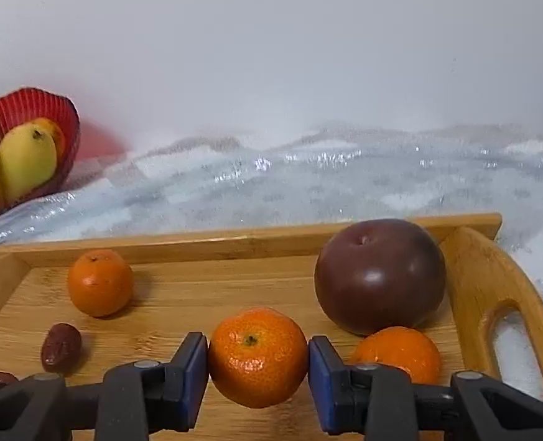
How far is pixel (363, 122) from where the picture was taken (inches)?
23.1
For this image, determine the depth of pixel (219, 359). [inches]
5.1
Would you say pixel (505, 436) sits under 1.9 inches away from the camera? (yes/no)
no
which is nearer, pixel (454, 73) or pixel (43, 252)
pixel (43, 252)
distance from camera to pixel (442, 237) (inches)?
10.7
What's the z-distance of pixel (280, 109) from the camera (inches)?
23.4
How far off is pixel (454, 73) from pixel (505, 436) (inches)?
21.9
